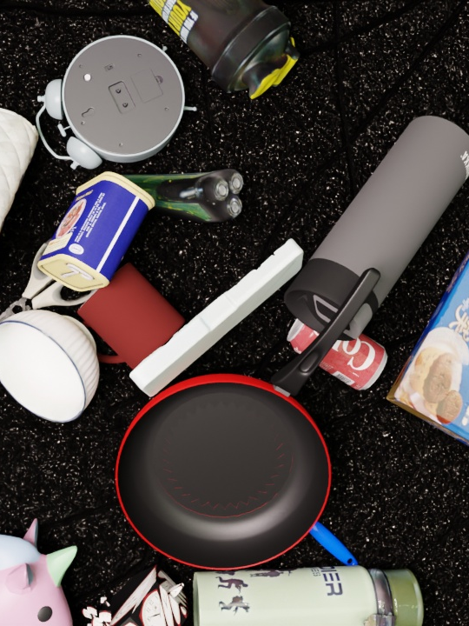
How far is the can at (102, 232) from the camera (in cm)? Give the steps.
Edge pixels: (126, 177), (62, 285)
True size ≈ 12.0 cm
Apparent size = √((126 − 62)² + (285 − 177)²) = 126 px
Focal length ≈ 800 px
Distance = focal length × true size ÷ apparent size = 800 × 12.0 ÷ 126 = 76.2 cm
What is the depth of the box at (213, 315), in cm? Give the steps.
Edge pixels: (138, 387), (300, 246)
True size ≈ 21.1 cm
Apparent size = √((300 − 138)² + (387 − 246)²) = 215 px
Distance = focal length × true size ÷ apparent size = 800 × 21.1 ÷ 215 = 78.5 cm
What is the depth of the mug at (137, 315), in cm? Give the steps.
Edge pixels: (99, 361), (164, 297)
True size ≈ 9.2 cm
Apparent size = √((164 − 99)² + (361 − 297)²) = 91 px
Distance = focal length × true size ÷ apparent size = 800 × 9.2 ÷ 91 = 80.9 cm
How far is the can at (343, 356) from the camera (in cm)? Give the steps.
Edge pixels: (294, 321), (380, 375)
True size ≈ 10.7 cm
Apparent size = √((380 − 294)² + (375 − 321)²) = 102 px
Distance = focal length × true size ÷ apparent size = 800 × 10.7 ÷ 102 = 83.9 cm
